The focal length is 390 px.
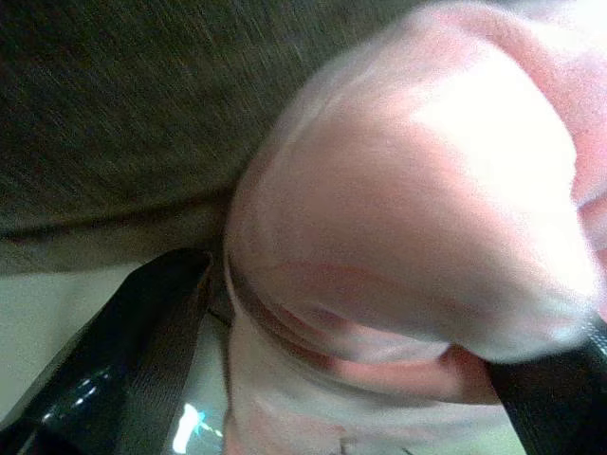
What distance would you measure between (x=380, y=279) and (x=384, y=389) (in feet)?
0.145

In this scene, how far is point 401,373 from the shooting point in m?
0.086

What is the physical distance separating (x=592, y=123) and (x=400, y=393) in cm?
6.7

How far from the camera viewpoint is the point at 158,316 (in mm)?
70

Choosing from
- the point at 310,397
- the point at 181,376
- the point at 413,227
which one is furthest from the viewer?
the point at 310,397

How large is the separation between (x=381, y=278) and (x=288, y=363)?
59 mm

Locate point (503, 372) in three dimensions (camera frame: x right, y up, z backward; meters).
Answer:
(0.042, -0.030, -0.083)

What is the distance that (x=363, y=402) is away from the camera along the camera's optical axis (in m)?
0.120

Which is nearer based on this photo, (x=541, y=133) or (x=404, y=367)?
(x=541, y=133)

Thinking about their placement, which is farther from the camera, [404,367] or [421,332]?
[404,367]

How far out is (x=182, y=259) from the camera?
8.3 centimetres

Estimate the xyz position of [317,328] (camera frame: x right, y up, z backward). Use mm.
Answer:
(2, -19, -74)

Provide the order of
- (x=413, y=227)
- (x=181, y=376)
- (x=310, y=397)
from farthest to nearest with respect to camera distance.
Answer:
1. (x=310, y=397)
2. (x=181, y=376)
3. (x=413, y=227)

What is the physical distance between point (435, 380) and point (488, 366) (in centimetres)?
1.2

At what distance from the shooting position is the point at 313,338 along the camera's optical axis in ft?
0.257

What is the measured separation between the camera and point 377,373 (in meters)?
0.085

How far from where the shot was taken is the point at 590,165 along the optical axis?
0.252 feet

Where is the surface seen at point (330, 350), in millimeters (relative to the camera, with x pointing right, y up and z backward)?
(5, -24, -79)

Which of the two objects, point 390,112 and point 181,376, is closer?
point 390,112

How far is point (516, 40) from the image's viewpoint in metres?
0.068

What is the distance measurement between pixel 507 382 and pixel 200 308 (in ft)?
0.224

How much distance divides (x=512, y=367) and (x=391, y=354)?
0.082ft

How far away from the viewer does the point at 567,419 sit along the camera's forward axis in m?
0.068
